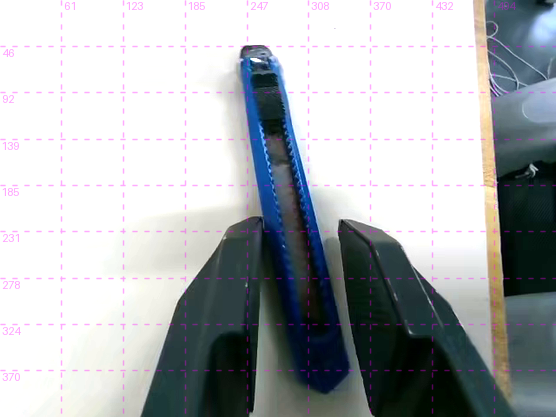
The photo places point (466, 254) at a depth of 10.6 cm.
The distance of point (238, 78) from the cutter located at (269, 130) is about 2.9 cm.
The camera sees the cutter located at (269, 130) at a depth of 10.8 cm.
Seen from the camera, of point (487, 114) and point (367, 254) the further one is point (487, 114).
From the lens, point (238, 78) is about 12.3 cm away.
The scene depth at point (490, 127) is 12.7 cm.
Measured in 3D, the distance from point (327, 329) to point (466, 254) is 5.3 cm.
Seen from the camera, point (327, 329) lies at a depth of 8.7 cm.
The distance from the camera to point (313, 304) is 8.9 cm.
